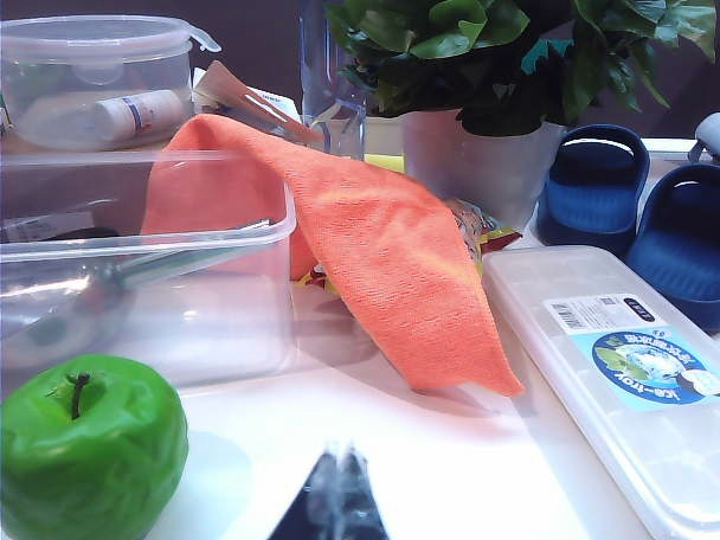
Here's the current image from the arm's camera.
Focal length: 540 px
Q1. How much approach distance remains between the fingertips and the box at (664, 406), in mm?
A1. 135 millimetres

Q2. By how much should the gripper move forward to bring its tips level with the orange towel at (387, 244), in mm?
A2. 224 millimetres

Q3. For alignment with the box at (664, 406), would you move the gripper left or right?
A3. Right

Q4. how far sideways is the orange towel from the tool tip
In mm, please.
A4. Right: 6 millimetres

